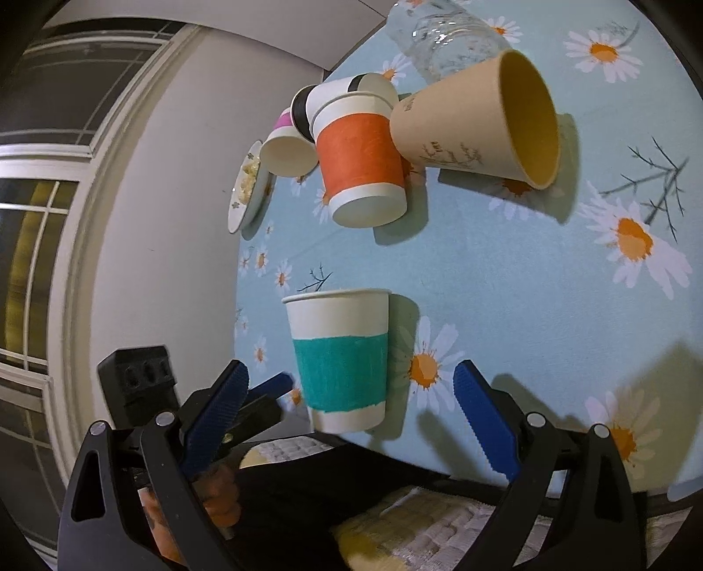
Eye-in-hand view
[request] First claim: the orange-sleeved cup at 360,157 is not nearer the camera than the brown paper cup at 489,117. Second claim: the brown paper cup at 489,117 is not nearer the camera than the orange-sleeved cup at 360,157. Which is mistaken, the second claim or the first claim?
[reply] The second claim
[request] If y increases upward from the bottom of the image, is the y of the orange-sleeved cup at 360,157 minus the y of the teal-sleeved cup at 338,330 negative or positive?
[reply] Positive
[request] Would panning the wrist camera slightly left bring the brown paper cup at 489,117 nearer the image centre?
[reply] No
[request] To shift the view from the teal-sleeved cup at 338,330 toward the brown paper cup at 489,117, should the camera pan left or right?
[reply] Right
